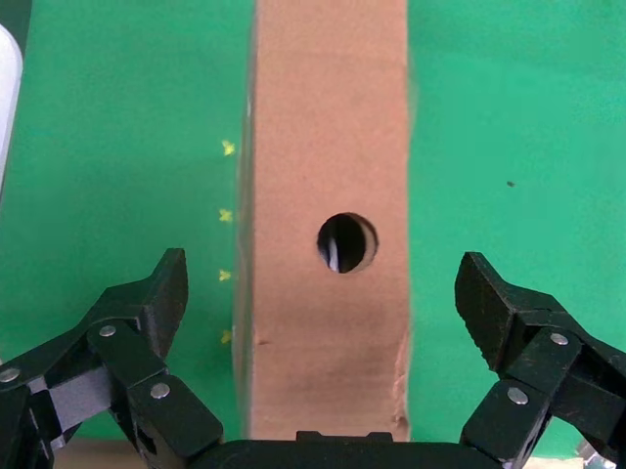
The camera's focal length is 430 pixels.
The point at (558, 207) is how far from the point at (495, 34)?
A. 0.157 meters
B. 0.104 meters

A

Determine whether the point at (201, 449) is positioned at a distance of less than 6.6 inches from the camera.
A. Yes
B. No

A

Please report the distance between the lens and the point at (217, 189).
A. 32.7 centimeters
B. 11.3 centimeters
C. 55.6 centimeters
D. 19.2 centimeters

A

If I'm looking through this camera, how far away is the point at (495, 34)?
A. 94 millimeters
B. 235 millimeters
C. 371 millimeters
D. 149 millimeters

C

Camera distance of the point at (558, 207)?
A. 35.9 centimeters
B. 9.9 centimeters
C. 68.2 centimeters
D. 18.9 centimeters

A

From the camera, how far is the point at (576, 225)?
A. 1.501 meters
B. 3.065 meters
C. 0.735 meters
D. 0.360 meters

D

